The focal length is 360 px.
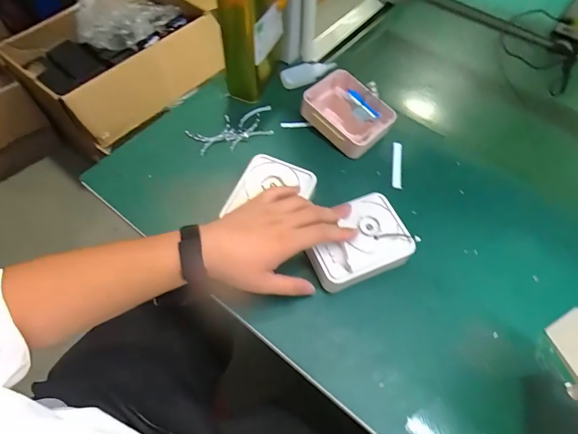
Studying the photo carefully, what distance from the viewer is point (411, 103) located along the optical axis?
3.182 feet

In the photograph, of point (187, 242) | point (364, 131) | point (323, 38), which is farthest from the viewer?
point (323, 38)

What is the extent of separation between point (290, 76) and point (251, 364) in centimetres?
49.6

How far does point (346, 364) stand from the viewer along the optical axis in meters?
0.43

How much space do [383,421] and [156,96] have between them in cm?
117.4

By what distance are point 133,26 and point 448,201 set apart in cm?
125.6

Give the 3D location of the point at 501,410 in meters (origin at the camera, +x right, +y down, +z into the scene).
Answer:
(0.243, 0.221, 0.412)

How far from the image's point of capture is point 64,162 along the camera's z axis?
1.31 m

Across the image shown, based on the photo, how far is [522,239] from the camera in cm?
51.7

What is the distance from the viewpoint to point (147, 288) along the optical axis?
395 mm

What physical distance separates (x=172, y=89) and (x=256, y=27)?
0.81m

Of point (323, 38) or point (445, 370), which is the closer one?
point (445, 370)

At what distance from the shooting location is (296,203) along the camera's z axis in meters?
0.45

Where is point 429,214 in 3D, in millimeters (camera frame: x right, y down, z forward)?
(207, -4, 529)

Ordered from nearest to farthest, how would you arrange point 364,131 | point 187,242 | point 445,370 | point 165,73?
1. point 187,242
2. point 445,370
3. point 364,131
4. point 165,73

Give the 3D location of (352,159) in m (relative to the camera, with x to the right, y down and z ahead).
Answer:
(0.102, -0.092, 0.573)

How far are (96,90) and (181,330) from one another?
3.068 feet

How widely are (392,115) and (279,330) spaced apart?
367mm

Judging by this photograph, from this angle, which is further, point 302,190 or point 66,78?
point 66,78

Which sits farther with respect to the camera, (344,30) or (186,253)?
(344,30)

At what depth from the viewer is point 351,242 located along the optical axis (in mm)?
453

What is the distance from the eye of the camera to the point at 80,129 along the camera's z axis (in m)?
1.15

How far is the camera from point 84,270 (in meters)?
0.38
